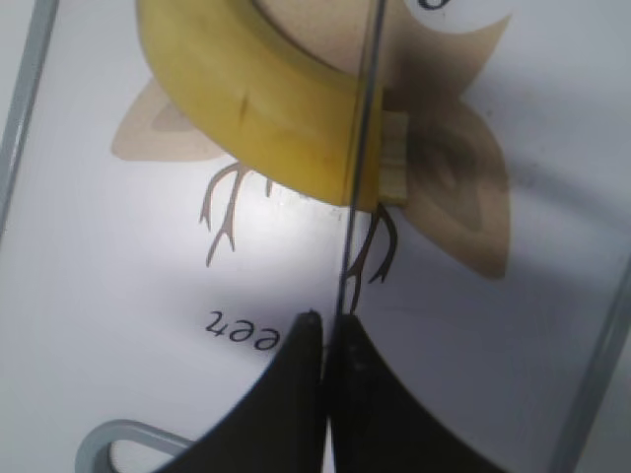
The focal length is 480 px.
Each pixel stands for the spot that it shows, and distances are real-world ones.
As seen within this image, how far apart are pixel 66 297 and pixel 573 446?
0.593 feet

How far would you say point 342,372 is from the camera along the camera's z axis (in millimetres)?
90

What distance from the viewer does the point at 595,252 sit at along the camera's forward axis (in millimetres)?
157

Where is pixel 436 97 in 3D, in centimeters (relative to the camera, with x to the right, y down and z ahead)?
(3.7, -3.9, 15.2)

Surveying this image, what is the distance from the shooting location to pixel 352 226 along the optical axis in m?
0.159

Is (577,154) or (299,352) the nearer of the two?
(299,352)

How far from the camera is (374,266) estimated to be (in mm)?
160

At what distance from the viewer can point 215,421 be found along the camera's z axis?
0.171m

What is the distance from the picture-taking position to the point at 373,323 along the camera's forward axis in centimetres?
16.3

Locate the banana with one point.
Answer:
(266,108)

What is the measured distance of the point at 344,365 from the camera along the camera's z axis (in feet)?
0.299

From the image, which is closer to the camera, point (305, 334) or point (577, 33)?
point (305, 334)

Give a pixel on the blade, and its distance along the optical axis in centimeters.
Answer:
[356, 197], 13.9 centimeters

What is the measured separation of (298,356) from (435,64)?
4.00 inches

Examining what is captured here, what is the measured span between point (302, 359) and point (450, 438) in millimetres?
33

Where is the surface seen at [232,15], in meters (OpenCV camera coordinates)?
(-0.022, -0.054, 0.127)

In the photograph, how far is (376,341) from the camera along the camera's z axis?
0.538 ft

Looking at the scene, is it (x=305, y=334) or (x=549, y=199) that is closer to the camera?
(x=305, y=334)

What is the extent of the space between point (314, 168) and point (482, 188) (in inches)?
2.29
